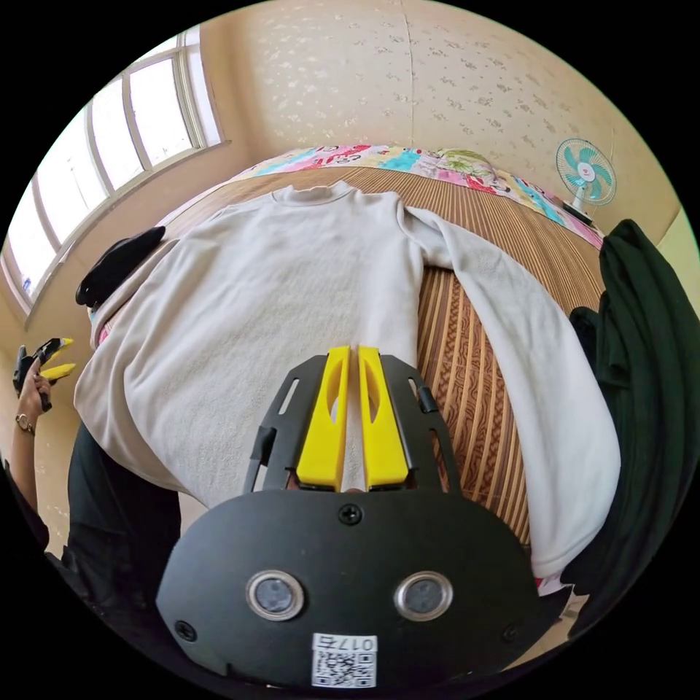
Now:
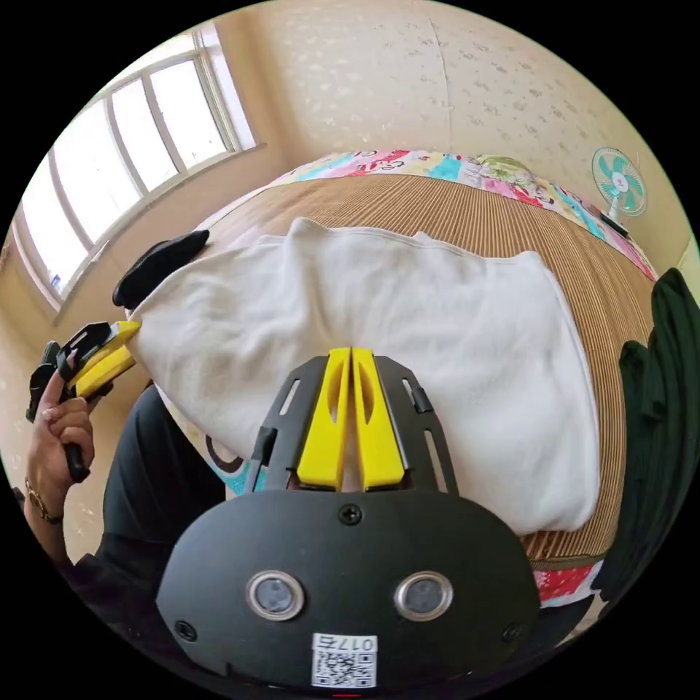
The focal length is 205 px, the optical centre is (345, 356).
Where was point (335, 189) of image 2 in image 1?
[287, 182]
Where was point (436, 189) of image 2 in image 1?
[383, 179]
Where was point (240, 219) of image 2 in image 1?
[196, 215]
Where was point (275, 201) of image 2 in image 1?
[230, 196]
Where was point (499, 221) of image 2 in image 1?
[441, 203]
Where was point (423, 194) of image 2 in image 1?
[368, 183]
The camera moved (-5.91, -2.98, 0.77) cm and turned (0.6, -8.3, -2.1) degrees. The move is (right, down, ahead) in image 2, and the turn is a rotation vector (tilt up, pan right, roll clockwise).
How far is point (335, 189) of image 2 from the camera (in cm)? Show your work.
Match in image 1: (287, 182)
Lens distortion: too large to triangulate
Depth by eye ≈ 50.8 cm
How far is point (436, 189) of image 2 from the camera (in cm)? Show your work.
Match in image 1: (383, 179)
Lens distortion: too large to triangulate
Depth by eye ≈ 41.1 cm
